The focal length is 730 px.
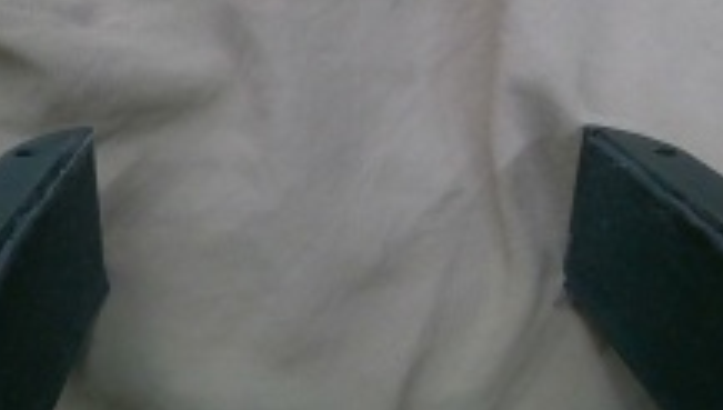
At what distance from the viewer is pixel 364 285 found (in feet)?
0.35

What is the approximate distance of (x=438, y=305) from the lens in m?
0.11

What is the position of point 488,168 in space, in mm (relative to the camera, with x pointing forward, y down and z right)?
(119, -6, 20)

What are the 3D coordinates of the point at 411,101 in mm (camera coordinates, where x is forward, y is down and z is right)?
(123, -18, 8)

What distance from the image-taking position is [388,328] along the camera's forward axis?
0.346 feet

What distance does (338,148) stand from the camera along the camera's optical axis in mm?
115

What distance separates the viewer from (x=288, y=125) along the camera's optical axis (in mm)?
114

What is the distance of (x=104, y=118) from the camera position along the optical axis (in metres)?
0.11

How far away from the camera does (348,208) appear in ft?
0.37

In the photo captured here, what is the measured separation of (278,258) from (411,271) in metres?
0.02

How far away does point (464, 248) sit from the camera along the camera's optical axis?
0.11 m

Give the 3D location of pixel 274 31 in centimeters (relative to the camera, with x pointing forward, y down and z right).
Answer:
(11.7, -2.9, -1.4)

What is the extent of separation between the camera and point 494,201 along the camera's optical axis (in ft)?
0.38
